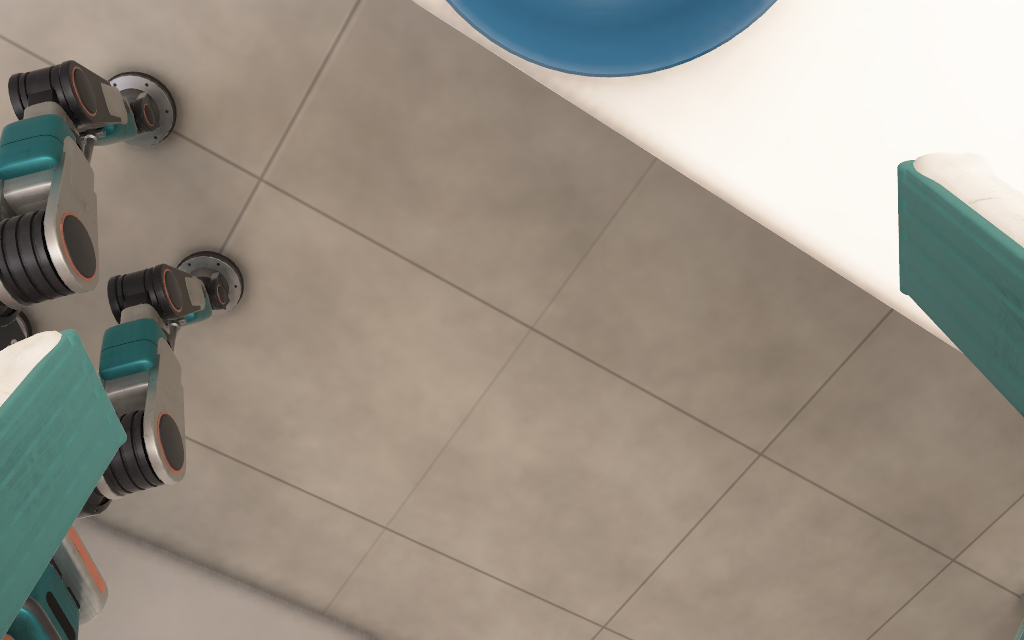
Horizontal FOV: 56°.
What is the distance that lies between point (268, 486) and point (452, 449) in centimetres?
30.8

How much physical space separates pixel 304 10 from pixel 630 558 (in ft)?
3.415

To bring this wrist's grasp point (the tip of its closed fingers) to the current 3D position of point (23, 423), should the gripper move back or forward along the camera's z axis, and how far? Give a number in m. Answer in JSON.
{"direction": "back", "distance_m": 0.022}

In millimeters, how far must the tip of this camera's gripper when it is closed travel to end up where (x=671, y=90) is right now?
285

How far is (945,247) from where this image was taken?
5.82 inches

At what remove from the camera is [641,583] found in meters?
1.708

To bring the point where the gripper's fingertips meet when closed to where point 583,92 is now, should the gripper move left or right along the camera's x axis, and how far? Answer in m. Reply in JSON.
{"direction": "right", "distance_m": 0.036}

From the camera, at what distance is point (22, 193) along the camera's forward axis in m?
0.885

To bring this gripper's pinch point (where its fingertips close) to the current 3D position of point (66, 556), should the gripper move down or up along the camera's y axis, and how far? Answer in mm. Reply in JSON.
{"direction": "down", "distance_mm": 227}

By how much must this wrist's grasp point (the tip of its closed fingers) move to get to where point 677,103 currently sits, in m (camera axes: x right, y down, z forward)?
(0.078, -0.094, 0.259)

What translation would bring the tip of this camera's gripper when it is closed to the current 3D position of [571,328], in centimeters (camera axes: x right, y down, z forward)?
(9.4, 1.5, 128.7)

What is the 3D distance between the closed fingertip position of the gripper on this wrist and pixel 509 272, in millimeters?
1241

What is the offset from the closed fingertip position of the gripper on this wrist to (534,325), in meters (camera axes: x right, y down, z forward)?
(0.038, 0.011, 1.282)

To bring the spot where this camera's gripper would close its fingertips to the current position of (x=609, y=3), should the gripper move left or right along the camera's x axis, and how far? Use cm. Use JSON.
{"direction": "right", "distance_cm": 4.4}

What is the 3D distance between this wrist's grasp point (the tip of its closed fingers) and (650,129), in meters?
0.286

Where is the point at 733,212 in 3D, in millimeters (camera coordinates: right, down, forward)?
(318, -154, 1383)

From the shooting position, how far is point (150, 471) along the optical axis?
0.946 meters

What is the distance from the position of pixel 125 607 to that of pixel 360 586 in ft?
1.263

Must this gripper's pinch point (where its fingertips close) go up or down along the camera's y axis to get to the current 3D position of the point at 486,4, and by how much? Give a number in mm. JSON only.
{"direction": "up", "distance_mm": 117}

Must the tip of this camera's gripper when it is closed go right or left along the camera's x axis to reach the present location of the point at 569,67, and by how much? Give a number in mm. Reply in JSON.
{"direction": "right", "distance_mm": 26}
